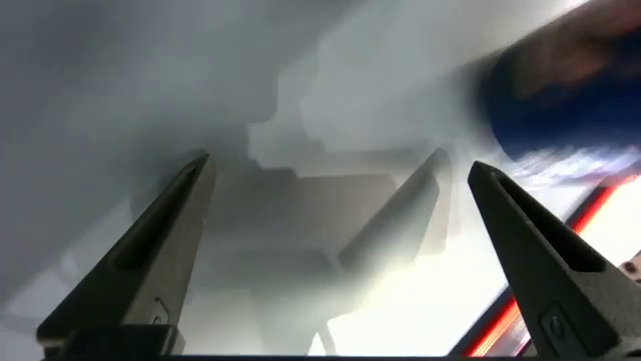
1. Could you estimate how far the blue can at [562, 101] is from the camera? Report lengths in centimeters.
10.4 cm from the camera.
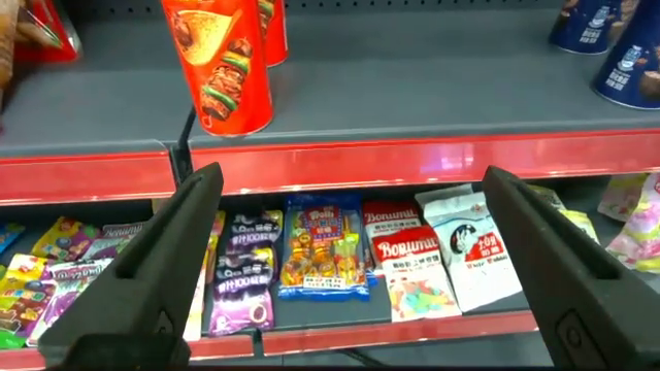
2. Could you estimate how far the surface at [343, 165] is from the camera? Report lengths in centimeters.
28.5 cm from the camera.
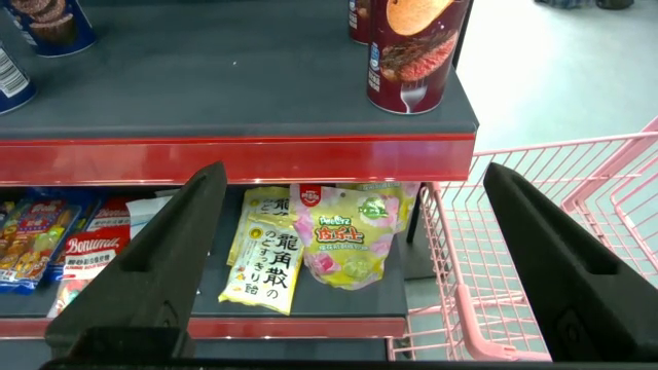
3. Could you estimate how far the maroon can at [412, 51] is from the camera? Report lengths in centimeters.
23.9 cm from the camera.
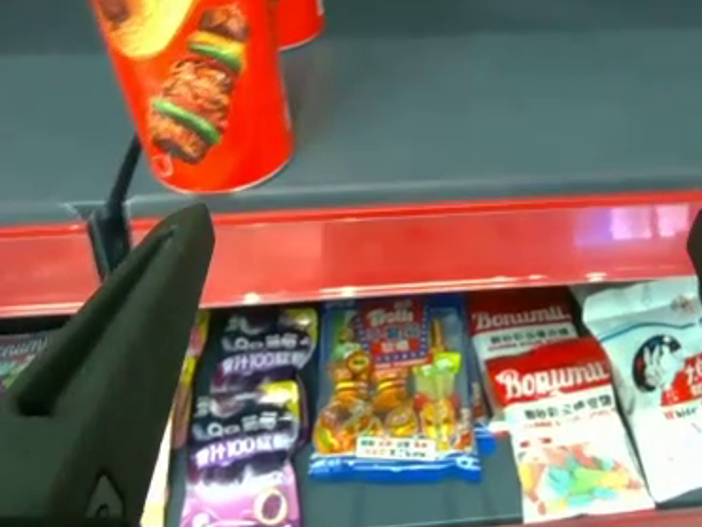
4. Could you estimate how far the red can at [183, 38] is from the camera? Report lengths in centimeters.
22.2 cm from the camera.
